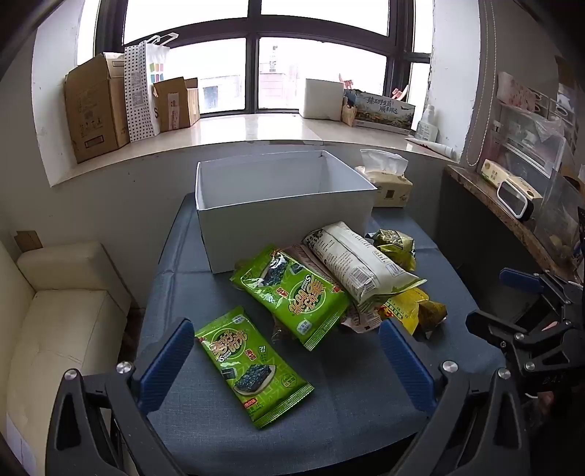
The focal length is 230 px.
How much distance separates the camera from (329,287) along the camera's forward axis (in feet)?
0.836

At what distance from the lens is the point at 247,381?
0.219 meters

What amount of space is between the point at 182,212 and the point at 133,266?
1.349 feet

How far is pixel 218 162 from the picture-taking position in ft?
1.402

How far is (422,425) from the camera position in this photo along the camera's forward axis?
179 millimetres

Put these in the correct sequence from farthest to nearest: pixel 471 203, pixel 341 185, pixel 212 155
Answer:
pixel 471 203
pixel 212 155
pixel 341 185

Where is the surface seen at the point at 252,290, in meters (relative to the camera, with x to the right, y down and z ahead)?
(-0.045, 0.045, 0.275)

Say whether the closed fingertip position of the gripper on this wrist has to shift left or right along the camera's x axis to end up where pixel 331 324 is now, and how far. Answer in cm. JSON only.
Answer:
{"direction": "right", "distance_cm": 4.7}

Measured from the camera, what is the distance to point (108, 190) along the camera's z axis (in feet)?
1.598

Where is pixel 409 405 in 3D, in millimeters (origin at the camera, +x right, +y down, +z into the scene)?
(151, 189, 203)

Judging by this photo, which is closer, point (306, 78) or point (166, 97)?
point (166, 97)

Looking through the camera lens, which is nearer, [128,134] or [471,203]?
[128,134]

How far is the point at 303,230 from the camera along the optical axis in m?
0.351

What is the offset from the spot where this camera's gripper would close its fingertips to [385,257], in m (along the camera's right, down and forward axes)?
(0.106, -0.030, 0.099)

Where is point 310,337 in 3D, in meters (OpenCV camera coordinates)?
(0.024, 0.089, 0.230)

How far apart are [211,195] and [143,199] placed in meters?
0.260

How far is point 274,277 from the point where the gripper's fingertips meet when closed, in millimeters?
153

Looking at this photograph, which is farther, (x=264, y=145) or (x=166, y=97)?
(x=166, y=97)

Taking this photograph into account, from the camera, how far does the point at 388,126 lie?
0.782 metres

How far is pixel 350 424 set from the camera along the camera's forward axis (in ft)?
0.636

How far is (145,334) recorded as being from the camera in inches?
10.21

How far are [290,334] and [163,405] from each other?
0.187 meters

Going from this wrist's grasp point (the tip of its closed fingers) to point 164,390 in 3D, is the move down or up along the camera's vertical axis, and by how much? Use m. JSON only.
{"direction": "down", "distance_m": 0.022}

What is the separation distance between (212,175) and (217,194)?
44 millimetres

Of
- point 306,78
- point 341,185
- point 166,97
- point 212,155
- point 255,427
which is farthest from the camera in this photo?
point 306,78

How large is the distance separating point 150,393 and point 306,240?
0.998 feet

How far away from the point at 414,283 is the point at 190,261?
346mm
